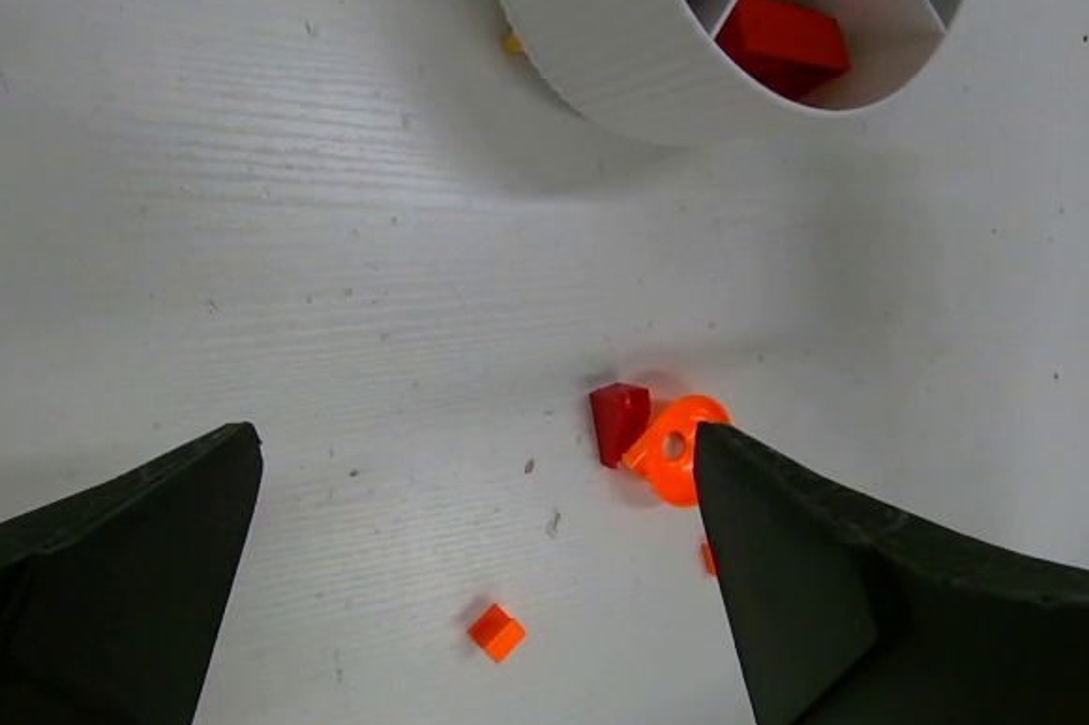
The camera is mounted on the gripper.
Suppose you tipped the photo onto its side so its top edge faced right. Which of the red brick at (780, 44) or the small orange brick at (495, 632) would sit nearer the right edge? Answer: the red brick
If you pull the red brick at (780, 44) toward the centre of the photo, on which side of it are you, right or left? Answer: left
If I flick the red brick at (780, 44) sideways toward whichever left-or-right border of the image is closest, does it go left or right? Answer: right
